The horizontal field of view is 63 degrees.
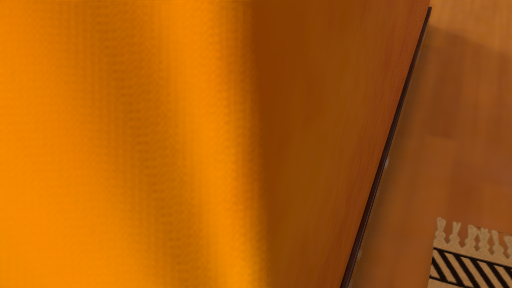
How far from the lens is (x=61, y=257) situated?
7.7 centimetres

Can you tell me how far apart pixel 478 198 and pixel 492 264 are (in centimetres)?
16.1

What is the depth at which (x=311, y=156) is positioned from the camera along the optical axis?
0.829 ft

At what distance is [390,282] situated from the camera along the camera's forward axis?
716 mm

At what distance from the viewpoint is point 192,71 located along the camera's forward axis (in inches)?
4.14

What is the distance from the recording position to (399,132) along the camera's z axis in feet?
3.330

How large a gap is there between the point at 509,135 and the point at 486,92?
18.1 centimetres

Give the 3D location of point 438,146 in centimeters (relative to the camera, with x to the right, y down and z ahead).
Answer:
(42.4, 0.6, 96.8)

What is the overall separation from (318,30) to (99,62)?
0.486 ft

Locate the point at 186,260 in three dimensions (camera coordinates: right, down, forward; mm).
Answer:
(-21, 35, 126)

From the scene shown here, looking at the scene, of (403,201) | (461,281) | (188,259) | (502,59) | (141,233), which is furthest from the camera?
(502,59)

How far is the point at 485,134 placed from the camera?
38.95 inches

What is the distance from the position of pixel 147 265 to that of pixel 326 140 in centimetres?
19.7

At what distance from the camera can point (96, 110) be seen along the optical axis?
0.077 m

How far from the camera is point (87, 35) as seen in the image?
7.1cm

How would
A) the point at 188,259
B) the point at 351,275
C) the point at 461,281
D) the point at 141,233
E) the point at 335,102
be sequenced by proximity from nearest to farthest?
the point at 141,233
the point at 188,259
the point at 335,102
the point at 351,275
the point at 461,281

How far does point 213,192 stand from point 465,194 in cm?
85.1

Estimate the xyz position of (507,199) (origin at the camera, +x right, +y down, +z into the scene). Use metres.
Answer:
(0.506, 0.112, 0.837)

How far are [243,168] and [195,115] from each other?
46 millimetres

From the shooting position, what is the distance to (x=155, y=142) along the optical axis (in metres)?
0.097

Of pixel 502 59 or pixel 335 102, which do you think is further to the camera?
pixel 502 59

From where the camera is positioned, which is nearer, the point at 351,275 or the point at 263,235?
the point at 263,235

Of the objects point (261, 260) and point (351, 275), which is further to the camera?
point (351, 275)
